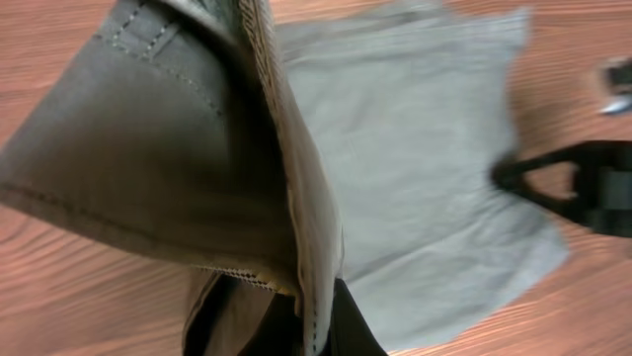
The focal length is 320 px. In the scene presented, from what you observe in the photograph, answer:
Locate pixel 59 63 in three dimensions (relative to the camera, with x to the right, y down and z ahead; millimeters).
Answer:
(-205, -92, 253)

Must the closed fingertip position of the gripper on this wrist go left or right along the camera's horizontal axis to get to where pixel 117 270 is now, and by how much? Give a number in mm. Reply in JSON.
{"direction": "left", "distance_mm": 167}

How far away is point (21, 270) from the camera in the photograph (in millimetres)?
252

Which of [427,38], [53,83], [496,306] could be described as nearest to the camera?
[53,83]

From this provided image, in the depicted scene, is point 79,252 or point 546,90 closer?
point 79,252

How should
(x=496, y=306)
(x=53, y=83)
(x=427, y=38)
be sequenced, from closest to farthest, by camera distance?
(x=53, y=83) → (x=427, y=38) → (x=496, y=306)

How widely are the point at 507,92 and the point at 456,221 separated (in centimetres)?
14.7

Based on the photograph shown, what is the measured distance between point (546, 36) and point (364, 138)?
0.784ft

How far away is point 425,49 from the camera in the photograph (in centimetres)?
31.7

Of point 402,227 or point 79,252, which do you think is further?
point 402,227

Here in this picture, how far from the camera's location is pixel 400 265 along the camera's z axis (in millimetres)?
320

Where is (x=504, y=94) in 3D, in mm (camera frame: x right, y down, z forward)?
(198, -89, 337)

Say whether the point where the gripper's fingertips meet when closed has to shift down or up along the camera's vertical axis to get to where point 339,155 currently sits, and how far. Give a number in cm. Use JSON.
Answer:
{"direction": "up", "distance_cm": 5.5}

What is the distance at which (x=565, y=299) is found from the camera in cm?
36.4

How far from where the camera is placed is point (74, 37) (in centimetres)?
25.4

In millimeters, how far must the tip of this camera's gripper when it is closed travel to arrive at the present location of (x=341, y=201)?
211

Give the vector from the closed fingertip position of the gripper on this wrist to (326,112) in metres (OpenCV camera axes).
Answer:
(0.010, -0.096, 0.204)

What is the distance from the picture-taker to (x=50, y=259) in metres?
0.256

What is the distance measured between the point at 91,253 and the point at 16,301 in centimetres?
6.4

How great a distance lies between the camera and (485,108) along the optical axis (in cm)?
33.3

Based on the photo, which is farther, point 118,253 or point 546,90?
point 546,90

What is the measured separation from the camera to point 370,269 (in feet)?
1.028

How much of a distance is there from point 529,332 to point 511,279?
68 mm

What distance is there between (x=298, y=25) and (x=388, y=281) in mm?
258

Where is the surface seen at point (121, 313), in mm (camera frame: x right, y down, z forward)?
(-165, 114, 269)

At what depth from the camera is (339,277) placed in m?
0.301

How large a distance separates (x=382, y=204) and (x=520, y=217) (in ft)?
0.534
